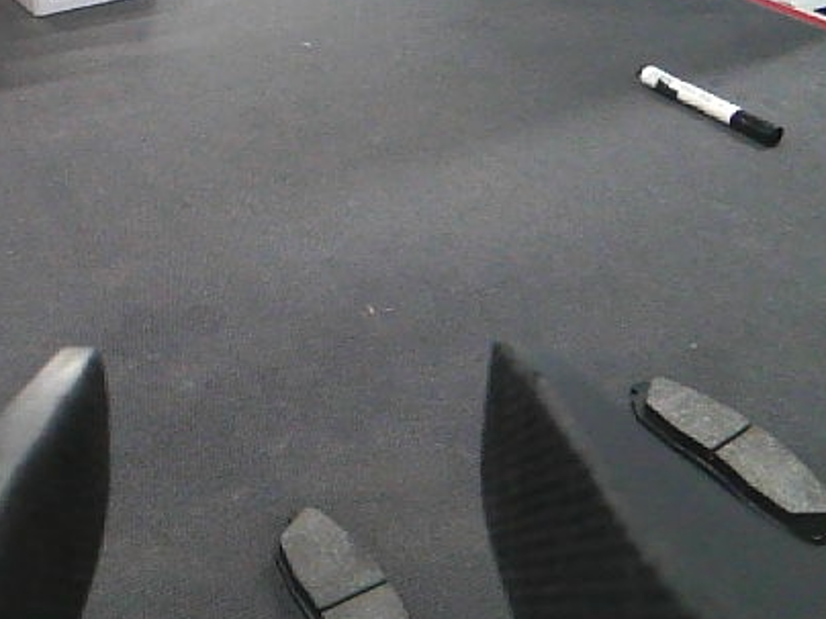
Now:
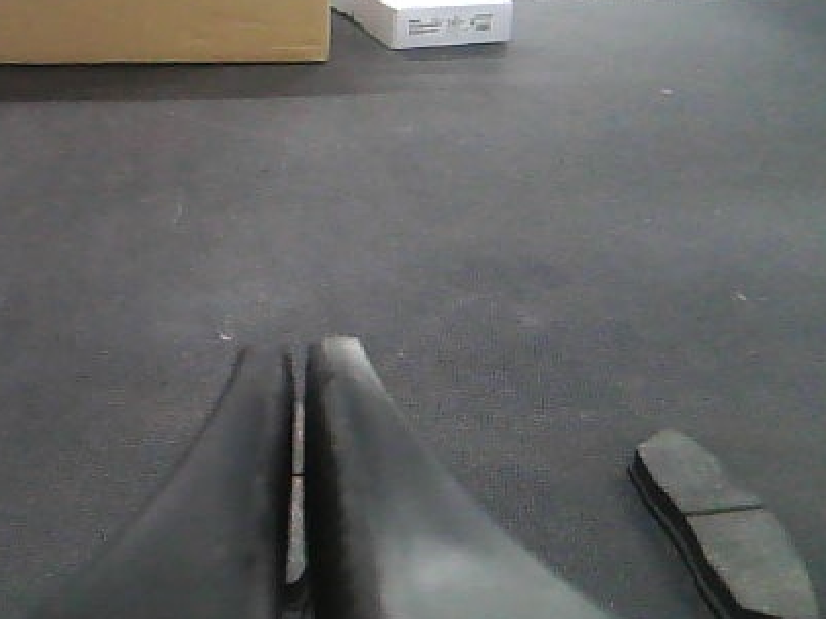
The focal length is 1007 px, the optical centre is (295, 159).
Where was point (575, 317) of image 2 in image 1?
[227, 370]
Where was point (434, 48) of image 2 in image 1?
[82, 9]
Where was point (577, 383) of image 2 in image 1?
[230, 456]
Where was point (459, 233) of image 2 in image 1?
[114, 279]
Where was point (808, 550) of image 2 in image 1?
[424, 607]
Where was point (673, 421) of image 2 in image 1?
[313, 485]
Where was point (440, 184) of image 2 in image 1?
[94, 211]
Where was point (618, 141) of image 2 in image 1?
[264, 121]
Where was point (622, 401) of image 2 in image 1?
[270, 468]
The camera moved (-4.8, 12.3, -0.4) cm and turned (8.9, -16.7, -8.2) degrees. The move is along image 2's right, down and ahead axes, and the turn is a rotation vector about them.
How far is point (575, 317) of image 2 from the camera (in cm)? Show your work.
Same point in image 1: (227, 370)
Lens distortion: small
Corrected for the turn = (227, 370) rotated by (-8.9, 16.7, 8.2) degrees = (484, 556)
Disparity in y = 556 - 317 = 239 px
Pixels from centre = 556 - 159 = 397 px
Depth = (focal length * move down - pixels from centre * move ahead) / disparity = (1007 * 12.3 - 397 * (-0.4)) / 239 = (12386.1 - (-158.8)) / 239 = 12544.9 / 239 = 52.5 cm
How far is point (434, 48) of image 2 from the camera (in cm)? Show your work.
Same point in image 1: (82, 9)
Lens distortion: small
Corrected for the turn = (82, 9) rotated by (-8.9, 16.7, 8.2) degrees = (391, 161)
Disparity in y = 161 - 48 = 113 px
Pixels from centre = 161 - 159 = 2 px
Depth = (focal length * move down - pixels from centre * move ahead) / disparity = (1007 * 12.3 - 2 * (-0.4)) / 113 = (12386.1 - (-0.8)) / 113 = 12386.9 / 113 = 109.6 cm
